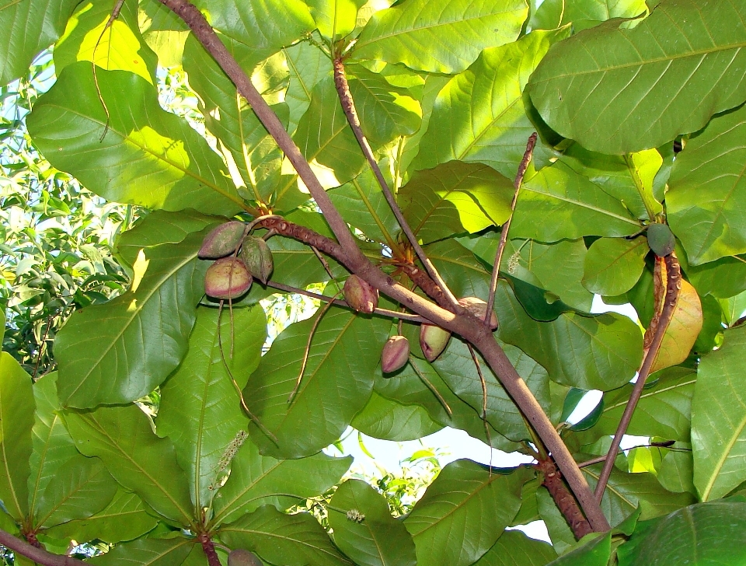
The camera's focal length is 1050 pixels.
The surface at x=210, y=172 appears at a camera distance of 1092 millimeters.
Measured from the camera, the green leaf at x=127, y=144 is 1067 millimeters away.
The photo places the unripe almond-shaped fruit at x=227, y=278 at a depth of 1018 millimeters.
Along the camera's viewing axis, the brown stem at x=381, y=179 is 984 millimeters out.
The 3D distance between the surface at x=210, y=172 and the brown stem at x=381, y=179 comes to 208 millimeters.
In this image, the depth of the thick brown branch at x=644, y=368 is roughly 1006 millimeters.
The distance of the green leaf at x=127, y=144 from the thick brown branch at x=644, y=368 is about 557 millimeters.
